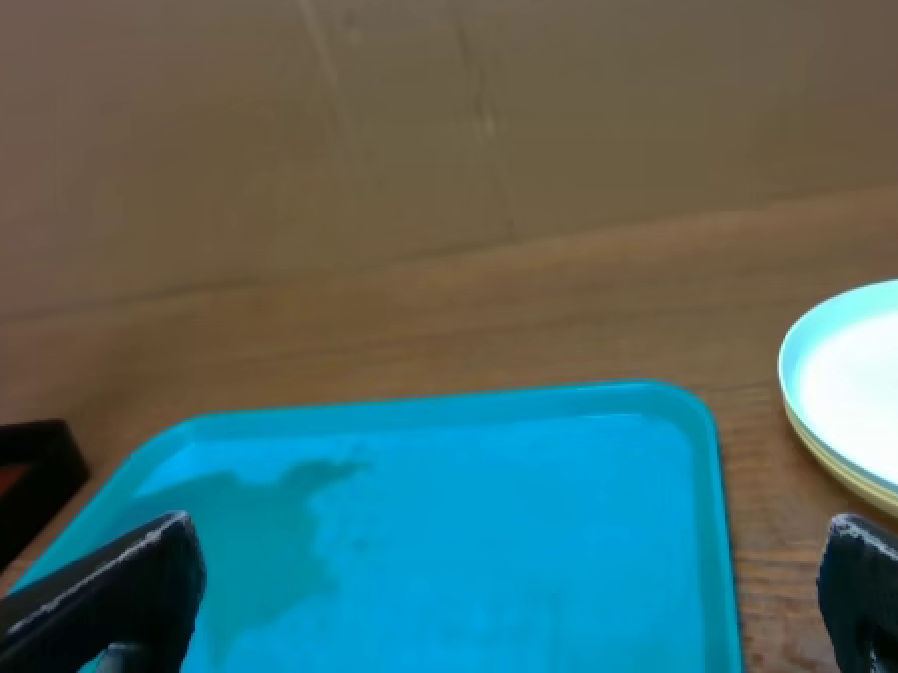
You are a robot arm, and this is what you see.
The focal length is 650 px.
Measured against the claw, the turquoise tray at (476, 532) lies left.
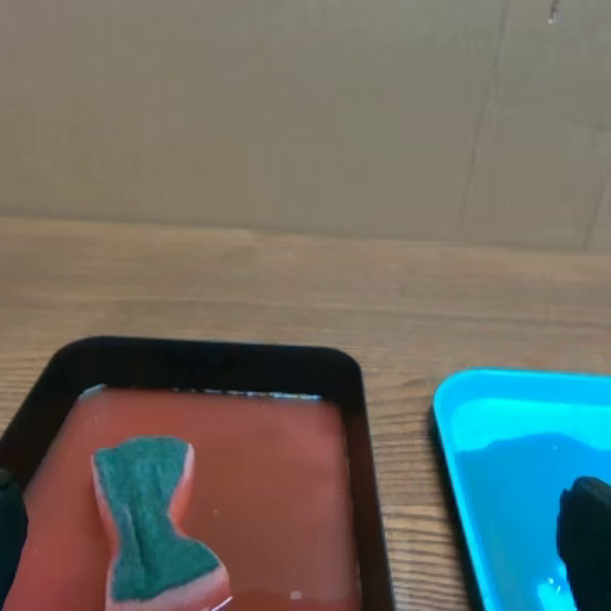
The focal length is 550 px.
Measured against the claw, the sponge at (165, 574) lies left.
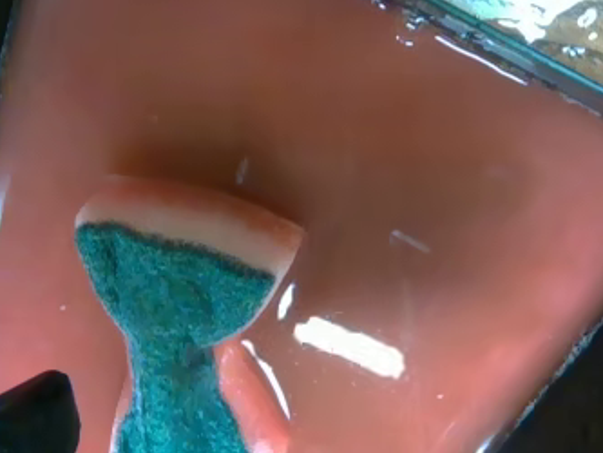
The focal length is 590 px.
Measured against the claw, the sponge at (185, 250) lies left.
